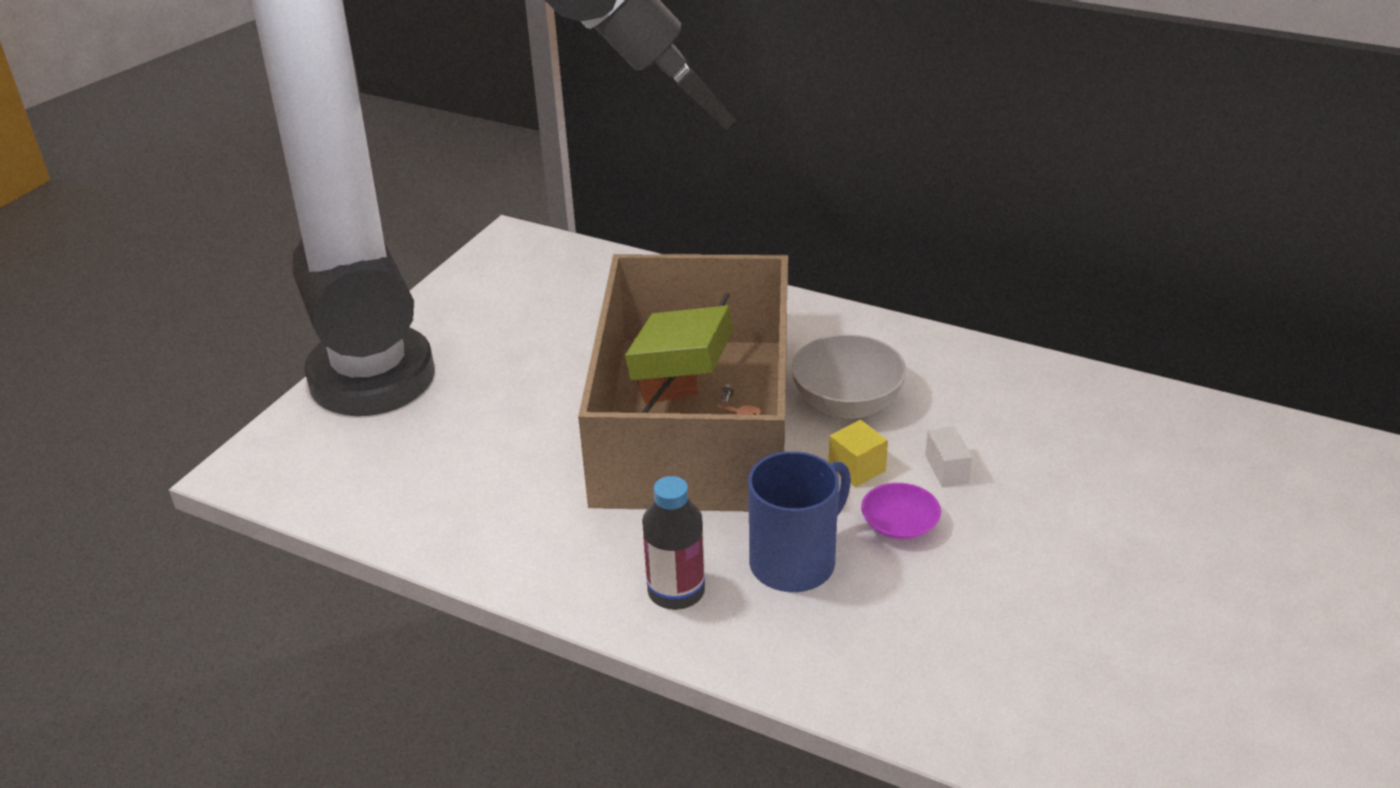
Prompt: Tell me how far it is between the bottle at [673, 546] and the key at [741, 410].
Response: 1.0 ft

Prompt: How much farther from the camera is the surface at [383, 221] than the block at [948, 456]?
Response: 7.4 ft

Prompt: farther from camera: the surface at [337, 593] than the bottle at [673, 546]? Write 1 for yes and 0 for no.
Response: 1

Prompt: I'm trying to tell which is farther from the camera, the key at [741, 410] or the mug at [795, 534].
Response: the key

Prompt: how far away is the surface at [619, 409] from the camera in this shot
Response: 4.9 ft

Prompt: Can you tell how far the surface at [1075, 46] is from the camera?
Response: 5.1 ft

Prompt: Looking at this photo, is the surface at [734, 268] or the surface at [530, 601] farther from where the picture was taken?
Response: the surface at [734, 268]

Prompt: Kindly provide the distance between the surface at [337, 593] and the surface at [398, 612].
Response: 0.4 ft

